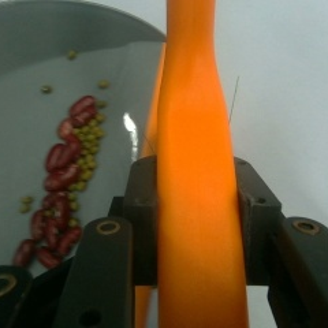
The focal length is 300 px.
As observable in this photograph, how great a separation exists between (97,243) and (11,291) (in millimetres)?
18

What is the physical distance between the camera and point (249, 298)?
0.405ft

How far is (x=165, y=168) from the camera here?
0.282 ft

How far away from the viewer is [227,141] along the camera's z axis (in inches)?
3.55

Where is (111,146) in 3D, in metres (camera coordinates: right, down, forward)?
(-0.029, -0.009, 0.164)

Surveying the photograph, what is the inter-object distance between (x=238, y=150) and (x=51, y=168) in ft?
0.33

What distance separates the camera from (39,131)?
167 millimetres

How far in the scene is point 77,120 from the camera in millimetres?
167

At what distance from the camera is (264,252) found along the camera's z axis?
3.05 inches

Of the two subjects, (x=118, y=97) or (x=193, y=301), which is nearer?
(x=193, y=301)

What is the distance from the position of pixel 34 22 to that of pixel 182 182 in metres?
0.15

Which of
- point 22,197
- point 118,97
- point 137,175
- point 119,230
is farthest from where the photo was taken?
point 118,97

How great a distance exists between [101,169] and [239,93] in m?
0.09

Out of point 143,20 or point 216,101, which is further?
point 143,20

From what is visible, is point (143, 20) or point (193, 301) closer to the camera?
point (193, 301)

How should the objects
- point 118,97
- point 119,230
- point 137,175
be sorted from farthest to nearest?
point 118,97 > point 137,175 > point 119,230

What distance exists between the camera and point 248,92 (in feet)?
0.58

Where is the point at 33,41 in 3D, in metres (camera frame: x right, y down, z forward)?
(-0.078, -0.073, 0.177)

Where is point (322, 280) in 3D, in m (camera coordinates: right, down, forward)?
(0.028, 0.021, 0.053)

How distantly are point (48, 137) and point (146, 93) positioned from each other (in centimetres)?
6.2

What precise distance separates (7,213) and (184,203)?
4.38 inches

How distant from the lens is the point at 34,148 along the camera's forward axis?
0.537 ft

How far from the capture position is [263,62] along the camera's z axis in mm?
184
